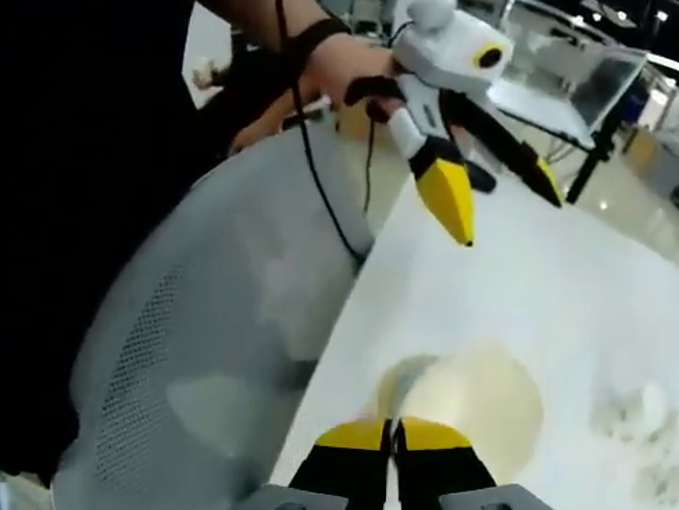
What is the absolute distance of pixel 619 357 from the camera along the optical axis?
0.817ft

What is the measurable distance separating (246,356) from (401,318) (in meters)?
0.165

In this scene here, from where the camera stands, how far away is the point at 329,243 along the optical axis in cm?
32.1

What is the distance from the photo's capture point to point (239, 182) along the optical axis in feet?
0.761

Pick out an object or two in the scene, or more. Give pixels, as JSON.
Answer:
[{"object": "grey mesh chair", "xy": [195, 353]}]

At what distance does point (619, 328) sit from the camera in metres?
0.281

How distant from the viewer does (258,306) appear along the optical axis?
0.827ft

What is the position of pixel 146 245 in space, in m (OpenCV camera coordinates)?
(-0.135, -0.011, 0.173)

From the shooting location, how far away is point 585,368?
247 mm

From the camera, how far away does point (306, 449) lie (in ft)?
0.703

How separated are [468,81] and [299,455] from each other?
338 mm

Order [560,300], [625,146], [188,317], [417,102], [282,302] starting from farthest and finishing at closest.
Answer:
[625,146], [560,300], [282,302], [188,317], [417,102]

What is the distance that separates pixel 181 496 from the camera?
149 millimetres

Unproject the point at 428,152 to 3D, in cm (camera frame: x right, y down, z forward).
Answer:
(4.9, -6.0, 15.7)

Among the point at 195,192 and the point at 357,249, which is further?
the point at 357,249

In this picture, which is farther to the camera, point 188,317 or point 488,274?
point 488,274

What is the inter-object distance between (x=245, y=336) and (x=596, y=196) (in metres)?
3.423

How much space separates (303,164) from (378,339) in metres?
0.191
